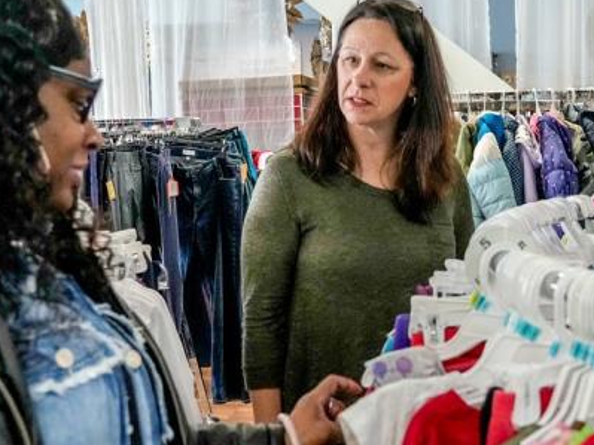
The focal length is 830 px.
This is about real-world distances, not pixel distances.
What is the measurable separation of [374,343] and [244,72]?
4.84 m

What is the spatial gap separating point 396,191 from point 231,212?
2058mm

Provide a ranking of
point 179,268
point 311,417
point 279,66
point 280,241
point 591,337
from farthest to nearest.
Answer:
1. point 279,66
2. point 179,268
3. point 280,241
4. point 311,417
5. point 591,337

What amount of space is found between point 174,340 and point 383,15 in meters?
1.06

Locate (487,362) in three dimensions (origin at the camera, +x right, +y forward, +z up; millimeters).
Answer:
(249, 1068, -182)

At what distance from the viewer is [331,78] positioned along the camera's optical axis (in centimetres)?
189

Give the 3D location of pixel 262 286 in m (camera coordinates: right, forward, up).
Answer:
(-0.07, 1.75, -0.13)

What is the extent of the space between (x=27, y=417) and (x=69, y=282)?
0.24 m

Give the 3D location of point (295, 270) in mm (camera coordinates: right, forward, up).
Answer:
(1, 1770, -99)

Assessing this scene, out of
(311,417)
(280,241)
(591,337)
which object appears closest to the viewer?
(591,337)

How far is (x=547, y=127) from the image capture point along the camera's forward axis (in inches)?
165

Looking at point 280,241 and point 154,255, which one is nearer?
point 280,241

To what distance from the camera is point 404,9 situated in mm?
1850

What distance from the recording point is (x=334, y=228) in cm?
173

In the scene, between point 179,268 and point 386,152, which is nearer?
point 386,152

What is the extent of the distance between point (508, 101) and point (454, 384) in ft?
14.6

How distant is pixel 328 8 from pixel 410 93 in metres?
4.17

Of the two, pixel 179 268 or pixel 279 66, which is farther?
pixel 279 66

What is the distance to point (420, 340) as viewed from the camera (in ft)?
4.44

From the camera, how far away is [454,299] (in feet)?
4.42

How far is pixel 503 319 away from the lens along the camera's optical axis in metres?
1.14

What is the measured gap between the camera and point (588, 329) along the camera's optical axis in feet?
2.90

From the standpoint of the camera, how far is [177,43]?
21.0 feet
